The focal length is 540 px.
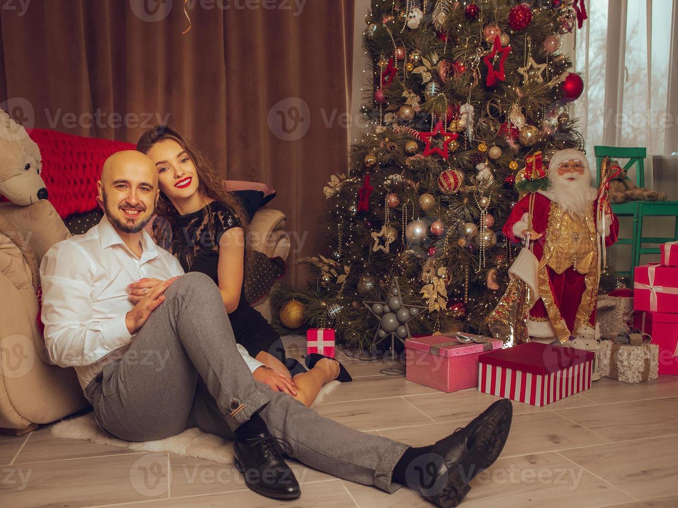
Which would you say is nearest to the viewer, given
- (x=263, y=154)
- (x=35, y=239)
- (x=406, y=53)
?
(x=35, y=239)

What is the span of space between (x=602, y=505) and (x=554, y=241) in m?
1.26

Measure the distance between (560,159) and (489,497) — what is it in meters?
1.54

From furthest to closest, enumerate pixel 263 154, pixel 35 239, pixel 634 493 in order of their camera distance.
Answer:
pixel 263 154
pixel 35 239
pixel 634 493

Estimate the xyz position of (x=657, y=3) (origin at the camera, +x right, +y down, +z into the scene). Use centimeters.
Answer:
(225, -177, 388)

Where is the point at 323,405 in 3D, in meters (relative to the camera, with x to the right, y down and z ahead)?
(-0.05, 0.50, 1.77)

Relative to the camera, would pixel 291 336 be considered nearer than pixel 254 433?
No

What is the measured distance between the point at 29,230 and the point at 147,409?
75 centimetres

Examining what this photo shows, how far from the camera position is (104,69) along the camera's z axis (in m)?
2.78

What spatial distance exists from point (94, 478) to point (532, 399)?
1318mm

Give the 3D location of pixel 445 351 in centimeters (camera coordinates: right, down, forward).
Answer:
(37, 35, 191)

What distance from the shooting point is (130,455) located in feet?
4.58

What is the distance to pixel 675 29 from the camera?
3865 mm

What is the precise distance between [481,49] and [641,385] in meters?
1.57

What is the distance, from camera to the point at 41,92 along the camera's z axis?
2.67 metres

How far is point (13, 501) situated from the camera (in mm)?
1169

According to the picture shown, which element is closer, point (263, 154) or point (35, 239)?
point (35, 239)

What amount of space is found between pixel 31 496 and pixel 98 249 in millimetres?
585

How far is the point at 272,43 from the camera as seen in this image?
10.6 ft

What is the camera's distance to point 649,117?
3.87 meters

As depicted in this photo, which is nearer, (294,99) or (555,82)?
(555,82)

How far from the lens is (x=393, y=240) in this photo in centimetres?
263

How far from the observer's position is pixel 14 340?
1.43 m
